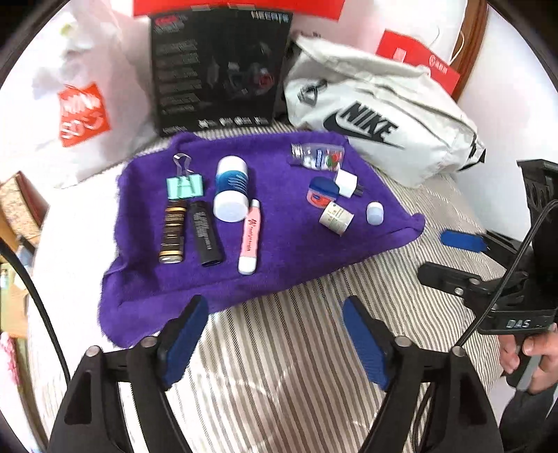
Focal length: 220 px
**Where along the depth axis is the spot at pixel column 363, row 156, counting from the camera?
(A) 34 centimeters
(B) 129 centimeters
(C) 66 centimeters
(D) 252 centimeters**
A

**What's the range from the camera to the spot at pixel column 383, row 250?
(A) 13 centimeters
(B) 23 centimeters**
B

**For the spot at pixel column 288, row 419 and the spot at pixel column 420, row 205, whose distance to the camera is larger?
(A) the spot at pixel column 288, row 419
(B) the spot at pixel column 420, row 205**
B

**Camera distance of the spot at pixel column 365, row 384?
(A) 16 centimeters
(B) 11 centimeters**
A

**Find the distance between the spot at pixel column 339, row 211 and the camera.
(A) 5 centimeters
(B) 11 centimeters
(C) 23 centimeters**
C

